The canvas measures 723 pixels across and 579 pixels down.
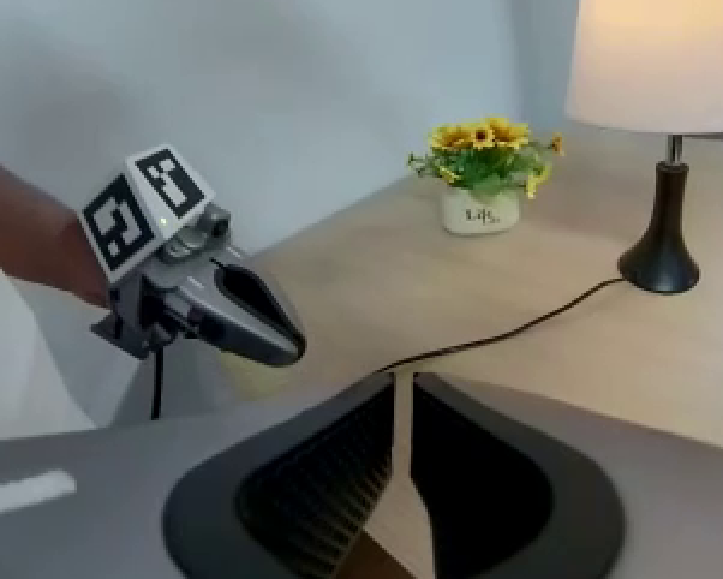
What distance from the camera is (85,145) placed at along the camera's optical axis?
44.7cm

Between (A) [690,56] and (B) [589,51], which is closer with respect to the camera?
(A) [690,56]

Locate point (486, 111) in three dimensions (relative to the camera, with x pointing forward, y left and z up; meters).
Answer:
(0.961, -0.377, 0.533)

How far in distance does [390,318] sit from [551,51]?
113.9 cm

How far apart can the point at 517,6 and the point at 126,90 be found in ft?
3.939

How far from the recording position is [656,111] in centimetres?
20.4

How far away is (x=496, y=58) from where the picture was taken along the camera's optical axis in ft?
3.013

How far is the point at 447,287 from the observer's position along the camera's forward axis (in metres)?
0.449

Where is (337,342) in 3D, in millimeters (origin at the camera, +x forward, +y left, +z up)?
(419, 27, -60)

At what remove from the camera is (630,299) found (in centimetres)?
33.7

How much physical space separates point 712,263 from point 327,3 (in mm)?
780

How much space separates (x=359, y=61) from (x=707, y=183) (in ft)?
2.398

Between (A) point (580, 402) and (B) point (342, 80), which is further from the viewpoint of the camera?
(B) point (342, 80)

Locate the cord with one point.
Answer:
[512,332]

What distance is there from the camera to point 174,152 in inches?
10.58

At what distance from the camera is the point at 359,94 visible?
688 mm

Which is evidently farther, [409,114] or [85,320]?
[409,114]

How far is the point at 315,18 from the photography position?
56.9 cm
